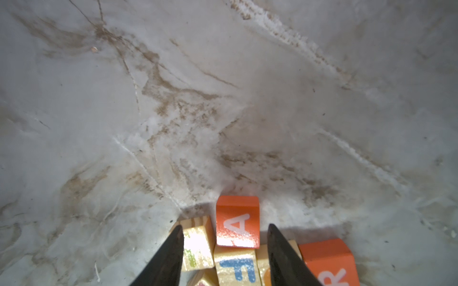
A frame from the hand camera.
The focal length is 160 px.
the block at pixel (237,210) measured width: 29 mm
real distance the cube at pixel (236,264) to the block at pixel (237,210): 37 mm
